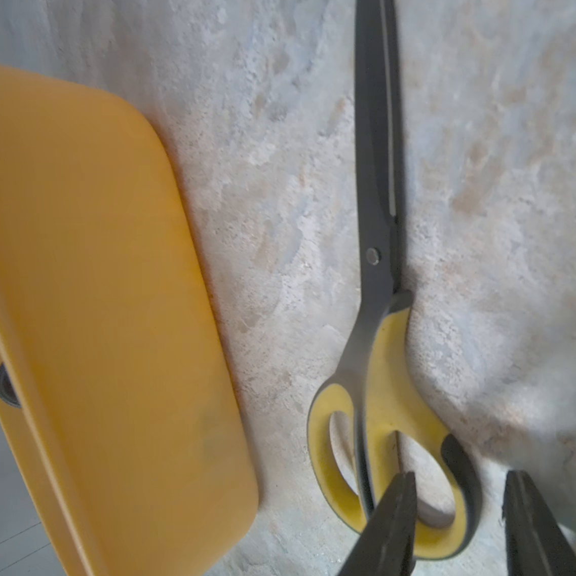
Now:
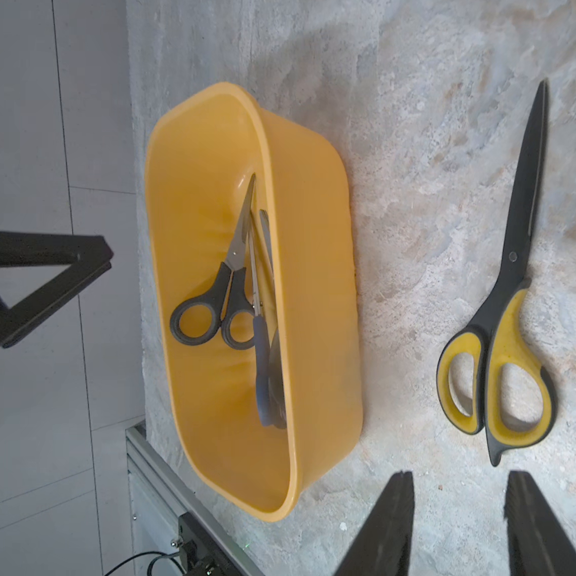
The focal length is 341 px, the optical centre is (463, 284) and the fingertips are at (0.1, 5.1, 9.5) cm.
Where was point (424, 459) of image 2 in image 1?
[333, 542]
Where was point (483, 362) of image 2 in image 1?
[359, 431]
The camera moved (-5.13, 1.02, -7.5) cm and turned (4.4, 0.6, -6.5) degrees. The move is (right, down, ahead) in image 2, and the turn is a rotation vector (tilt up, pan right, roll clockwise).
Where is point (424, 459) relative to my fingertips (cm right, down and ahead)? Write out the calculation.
Match in image 1: (333, 542)
Lens distortion: small
Without the rotation = (333, 542) rotated by (-4.4, -0.6, 6.5) degrees = (289, 569)
Disparity in x = 289 - 424 = -135 px
Pixels from centre = 289 - 463 = -174 px
Depth = (focal length * move right - pixels from centre * move ahead) / disparity = (341 * (-5.13) - (-174) * (-7.5)) / (-135) = (-1749.33 - 1305) / (-135) = -3054.33 / (-135) = 22.6 cm
Right of the camera ≈ -2.5 cm
Down from the camera ≈ 10.8 cm
Offset = (right, down, depth) - fingertips = (-2.5, 10.8, 22.6) - (0.1, 5.1, 9.5) = (-2.6, 5.7, 13.1) cm
Would the fingertips close on that exact spot? no
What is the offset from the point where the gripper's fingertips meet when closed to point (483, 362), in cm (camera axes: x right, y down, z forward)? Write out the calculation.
Match in image 1: (359, 431)
Lens distortion: small
Without the rotation = (359, 431) rotated by (-4.4, -0.6, 6.5) degrees = (333, 450)
Disparity in x = 333 - 483 = -150 px
Pixels from centre = 333 - 463 = -130 px
Depth = (focal length * move right - pixels from centre * move ahead) / disparity = (341 * (-5.13) - (-130) * (-7.5)) / (-150) = (-1749.33 - 975) / (-150) = -2724.33 / (-150) = 18.2 cm
Right of the camera ≈ 1.1 cm
Down from the camera ≈ 3.9 cm
Offset = (right, down, depth) - fingertips = (1.1, 3.9, 18.2) - (0.1, 5.1, 9.5) = (1.0, -1.2, 8.7) cm
Would the fingertips close on that exact spot? no
